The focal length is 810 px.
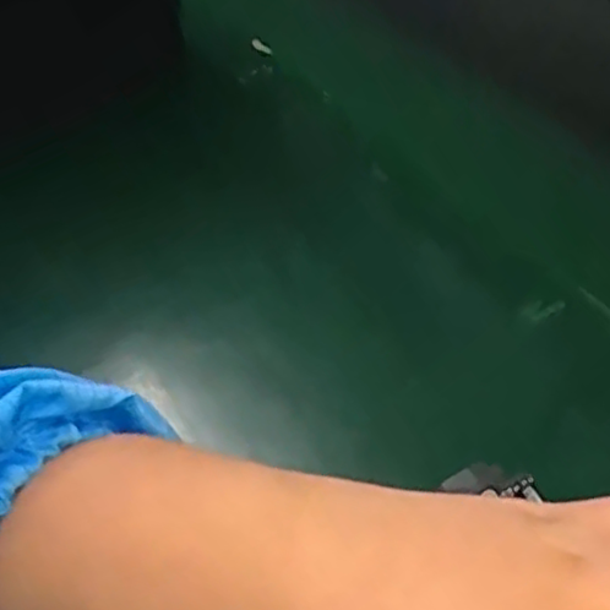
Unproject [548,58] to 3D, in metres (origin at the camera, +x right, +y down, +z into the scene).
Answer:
(0.269, -0.271, 0.896)

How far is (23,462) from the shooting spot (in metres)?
0.203

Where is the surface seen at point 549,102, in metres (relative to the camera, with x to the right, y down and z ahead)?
(0.281, -0.232, 0.931)

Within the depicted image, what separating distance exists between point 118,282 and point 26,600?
0.829m

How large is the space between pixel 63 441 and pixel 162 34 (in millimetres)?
425

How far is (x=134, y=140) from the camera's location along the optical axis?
882 millimetres

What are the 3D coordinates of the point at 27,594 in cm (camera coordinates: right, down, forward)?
(-6.5, 6.8, 18.8)

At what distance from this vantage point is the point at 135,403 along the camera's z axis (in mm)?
226

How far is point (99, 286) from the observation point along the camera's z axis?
1015 mm

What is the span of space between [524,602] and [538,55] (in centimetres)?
83.1

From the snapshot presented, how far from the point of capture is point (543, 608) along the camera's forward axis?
0.156m

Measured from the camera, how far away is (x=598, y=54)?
892 millimetres

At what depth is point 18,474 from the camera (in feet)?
0.655

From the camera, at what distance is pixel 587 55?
0.897 meters

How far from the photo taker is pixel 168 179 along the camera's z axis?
92.5cm

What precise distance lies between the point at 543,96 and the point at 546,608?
0.854 meters

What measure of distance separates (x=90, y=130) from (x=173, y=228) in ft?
0.523
